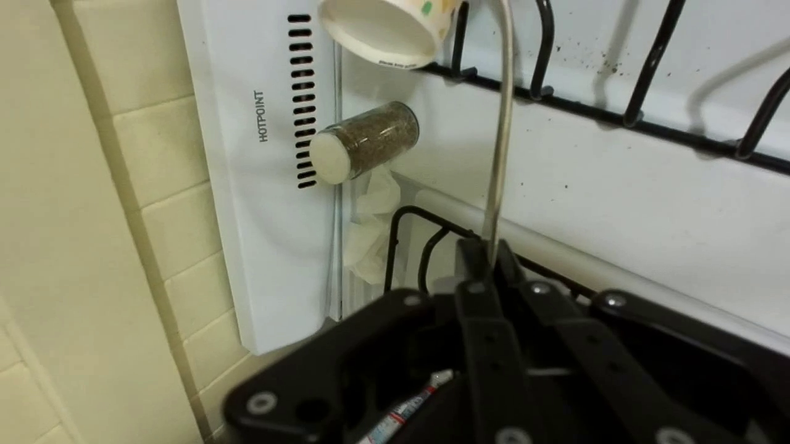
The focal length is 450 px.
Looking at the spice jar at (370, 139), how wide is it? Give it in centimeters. About 4.1 cm.
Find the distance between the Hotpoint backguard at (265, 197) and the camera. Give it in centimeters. About 41.5 cm.
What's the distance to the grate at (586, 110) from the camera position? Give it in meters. About 0.297 m.
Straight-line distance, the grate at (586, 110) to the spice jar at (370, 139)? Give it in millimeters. About 148 mm.
